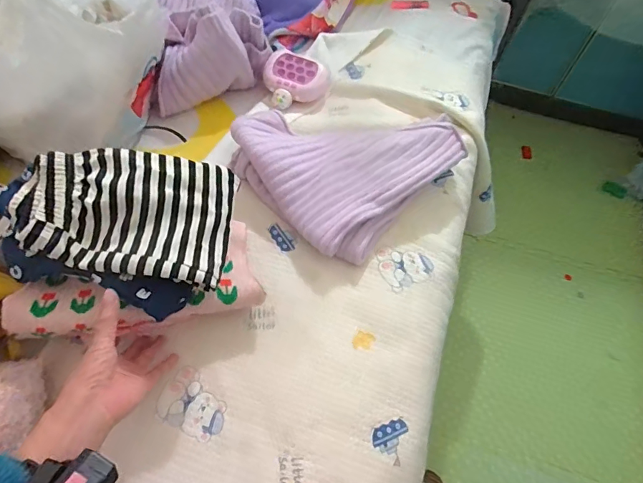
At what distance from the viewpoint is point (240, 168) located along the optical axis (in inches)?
26.03

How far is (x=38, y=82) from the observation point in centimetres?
53.0

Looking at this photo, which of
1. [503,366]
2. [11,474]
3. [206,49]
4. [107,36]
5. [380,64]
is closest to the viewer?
[11,474]

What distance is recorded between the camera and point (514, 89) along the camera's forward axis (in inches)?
55.00

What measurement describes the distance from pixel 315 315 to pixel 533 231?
3.124 feet

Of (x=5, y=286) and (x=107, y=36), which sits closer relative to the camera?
(x=5, y=286)

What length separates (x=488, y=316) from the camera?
1.117 meters

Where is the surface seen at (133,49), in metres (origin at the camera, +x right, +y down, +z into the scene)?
(-0.257, -0.263, 0.599)

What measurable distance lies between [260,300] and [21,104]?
378mm

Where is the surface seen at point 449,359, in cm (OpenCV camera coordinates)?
(31.8, 29.3, 108.7)

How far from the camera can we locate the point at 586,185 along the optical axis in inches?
51.78

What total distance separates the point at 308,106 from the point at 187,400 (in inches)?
20.07

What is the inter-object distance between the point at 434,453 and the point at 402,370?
1.796ft

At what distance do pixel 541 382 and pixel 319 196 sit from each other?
31.67 inches

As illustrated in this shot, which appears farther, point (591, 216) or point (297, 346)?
point (591, 216)

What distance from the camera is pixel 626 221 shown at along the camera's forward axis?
1234 mm

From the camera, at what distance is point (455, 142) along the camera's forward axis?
67.7 cm

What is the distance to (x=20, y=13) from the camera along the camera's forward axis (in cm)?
48.0

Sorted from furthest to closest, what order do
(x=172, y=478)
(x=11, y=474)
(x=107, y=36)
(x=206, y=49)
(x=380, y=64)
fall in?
1. (x=380, y=64)
2. (x=206, y=49)
3. (x=107, y=36)
4. (x=172, y=478)
5. (x=11, y=474)

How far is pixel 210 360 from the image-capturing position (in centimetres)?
54.6

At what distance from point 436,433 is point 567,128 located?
40.30 inches

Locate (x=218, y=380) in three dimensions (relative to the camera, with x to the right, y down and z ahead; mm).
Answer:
(-127, 170, 535)

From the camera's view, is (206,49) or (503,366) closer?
(206,49)
